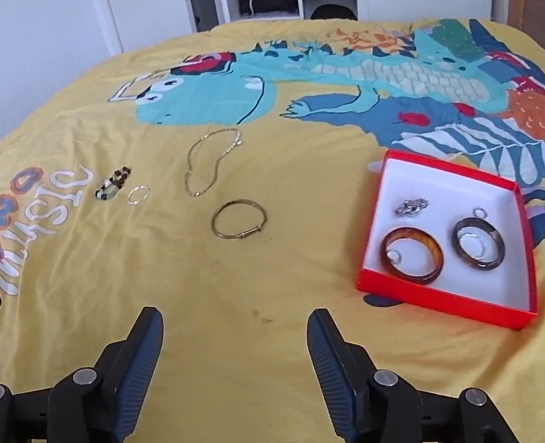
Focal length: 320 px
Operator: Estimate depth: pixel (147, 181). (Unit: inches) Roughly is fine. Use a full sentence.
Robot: Relative to the camera, pixel (147, 181) sits at a depth of 19 in.
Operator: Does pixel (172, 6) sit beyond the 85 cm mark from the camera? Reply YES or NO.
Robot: YES
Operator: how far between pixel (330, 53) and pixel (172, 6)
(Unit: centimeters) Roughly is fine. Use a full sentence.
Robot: Pixel (330, 53) and pixel (172, 6) are 139 cm apart.
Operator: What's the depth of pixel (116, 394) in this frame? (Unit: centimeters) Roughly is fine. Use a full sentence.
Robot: From where the picture was taken, pixel (116, 394) is about 7 cm away.
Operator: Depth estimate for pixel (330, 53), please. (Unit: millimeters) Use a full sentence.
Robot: The distance between the lens and pixel (330, 53) is 808 mm.
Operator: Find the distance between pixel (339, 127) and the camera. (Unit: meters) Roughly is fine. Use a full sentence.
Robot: Looking through the camera, pixel (339, 127) is about 0.52 m away.
